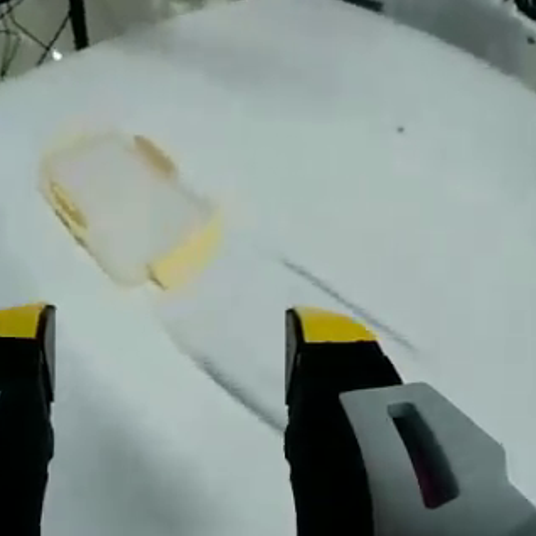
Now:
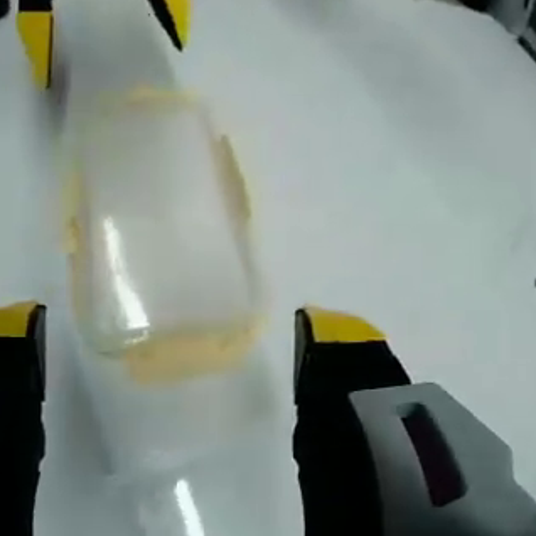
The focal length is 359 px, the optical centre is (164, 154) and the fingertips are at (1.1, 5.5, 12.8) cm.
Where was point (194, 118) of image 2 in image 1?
[111, 142]
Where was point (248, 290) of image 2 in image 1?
[201, 213]
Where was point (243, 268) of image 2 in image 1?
[191, 203]
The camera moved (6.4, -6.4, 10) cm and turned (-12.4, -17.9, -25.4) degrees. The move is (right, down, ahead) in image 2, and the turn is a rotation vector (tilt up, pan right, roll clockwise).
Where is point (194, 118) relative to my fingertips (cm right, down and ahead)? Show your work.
In image 1: (111, 142)
Lens distortion: small
Without the rotation = (111, 142) rotated by (12.4, 17.9, 25.4) degrees = (249, 67)
Disparity in x = 249 - 194 = 55 px
Pixels from centre = 249 - 164 = 85 px
Depth = (focal length * move right - pixels from centre * move ahead) / disparity = (359 * 6.4 - 85 * 10) / 55 = (2297.6 - 850) / 55 = 1447.6 / 55 = 26.3 cm
Right of the camera = (x - centre x) * depth / focal length = (194 - 164) * 26.3 / 359 = 2.2 cm
Down from the camera = (y - centre y) * depth / focal length = (118 - 154) * 26.3 / 359 = -2.6 cm
Offset = (right, down, depth) - fingertips = (2.2, -2.6, 26.3) - (1.1, 5.5, 12.8) = (1.1, -8.1, 13.5) cm
Between the fingers? no
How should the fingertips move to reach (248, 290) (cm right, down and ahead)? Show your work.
In image 1: (201, 213)
Lens distortion: too large to triangulate
Estimated depth: about 19.3 cm
Right of the camera: about 4.9 cm
Down from the camera: about 7.9 cm
Offset = (right, down, depth) - fingertips = (4.9, 7.9, 19.3) - (1.1, 5.5, 12.8) = (3.8, 2.4, 6.5) cm
Between the fingers? no
